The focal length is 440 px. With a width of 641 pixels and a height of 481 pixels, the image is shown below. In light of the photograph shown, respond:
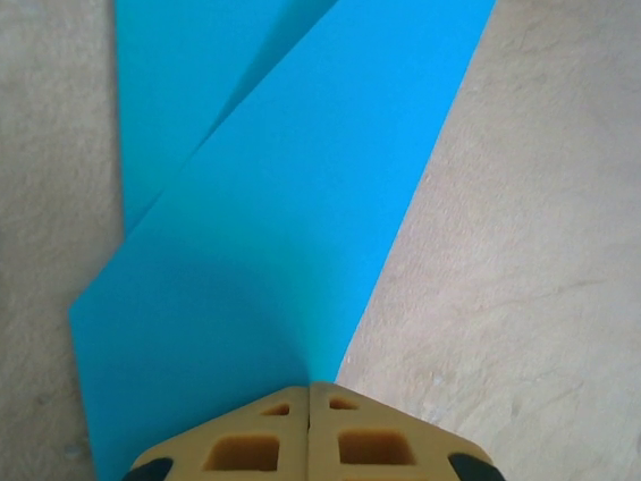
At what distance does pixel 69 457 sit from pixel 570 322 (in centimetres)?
16.3

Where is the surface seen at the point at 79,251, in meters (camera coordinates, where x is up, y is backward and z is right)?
(-0.002, -0.065, -0.036)

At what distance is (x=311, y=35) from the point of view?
8.1cm

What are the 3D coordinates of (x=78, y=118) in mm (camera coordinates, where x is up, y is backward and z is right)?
(17, -62, -35)

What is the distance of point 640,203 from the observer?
0.182 m

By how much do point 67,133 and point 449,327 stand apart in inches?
3.97

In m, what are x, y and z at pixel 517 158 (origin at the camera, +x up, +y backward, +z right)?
(0.023, -0.127, 0.056)

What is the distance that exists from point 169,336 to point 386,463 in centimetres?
4.2

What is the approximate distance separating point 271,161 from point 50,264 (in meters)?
0.040

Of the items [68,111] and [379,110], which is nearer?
[68,111]

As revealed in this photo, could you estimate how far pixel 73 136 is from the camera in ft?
0.202

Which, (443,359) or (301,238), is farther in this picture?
(443,359)

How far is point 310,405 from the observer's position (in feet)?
0.261

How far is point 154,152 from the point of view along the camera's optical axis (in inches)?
2.70

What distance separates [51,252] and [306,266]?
0.148ft

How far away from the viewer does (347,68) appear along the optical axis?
87 millimetres

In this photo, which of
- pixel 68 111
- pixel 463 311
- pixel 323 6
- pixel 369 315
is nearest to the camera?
pixel 68 111

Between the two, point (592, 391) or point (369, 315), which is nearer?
point (369, 315)

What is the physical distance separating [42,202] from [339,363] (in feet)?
0.218

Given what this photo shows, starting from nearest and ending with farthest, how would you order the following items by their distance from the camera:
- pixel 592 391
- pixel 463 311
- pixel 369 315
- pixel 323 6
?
pixel 323 6 < pixel 369 315 < pixel 463 311 < pixel 592 391

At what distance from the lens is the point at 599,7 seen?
13.8cm

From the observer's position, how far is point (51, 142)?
60 mm

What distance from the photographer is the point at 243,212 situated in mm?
79
